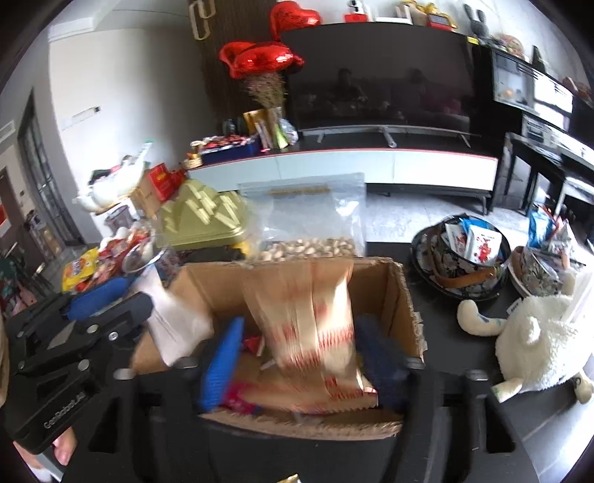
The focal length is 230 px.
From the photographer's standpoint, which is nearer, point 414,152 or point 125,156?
point 414,152

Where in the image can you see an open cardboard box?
(401,297)

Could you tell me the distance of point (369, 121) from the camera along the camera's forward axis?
120.8 cm

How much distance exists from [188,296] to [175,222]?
0.21 m

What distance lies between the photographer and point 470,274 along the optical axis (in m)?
0.28

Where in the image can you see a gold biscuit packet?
(312, 315)

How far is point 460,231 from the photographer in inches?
12.67

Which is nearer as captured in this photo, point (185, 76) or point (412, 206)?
point (412, 206)

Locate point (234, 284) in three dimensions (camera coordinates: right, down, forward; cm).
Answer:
(-7.5, 3.2, 25.2)

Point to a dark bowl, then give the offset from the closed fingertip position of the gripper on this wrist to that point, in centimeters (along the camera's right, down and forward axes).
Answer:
(464, 256), offset (25.4, -3.5, 16.1)

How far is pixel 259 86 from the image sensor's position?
1086 mm

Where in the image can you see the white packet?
(174,315)

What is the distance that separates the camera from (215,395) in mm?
69

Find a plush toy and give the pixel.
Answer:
(538, 334)

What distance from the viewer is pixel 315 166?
3.894 ft

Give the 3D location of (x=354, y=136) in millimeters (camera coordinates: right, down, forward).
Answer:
(327, -721, 1230)

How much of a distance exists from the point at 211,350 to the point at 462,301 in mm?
342

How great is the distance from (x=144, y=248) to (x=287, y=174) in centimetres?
102.2

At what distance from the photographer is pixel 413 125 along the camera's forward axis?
1143 mm

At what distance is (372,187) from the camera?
121.8 centimetres

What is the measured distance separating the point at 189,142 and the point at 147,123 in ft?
2.53
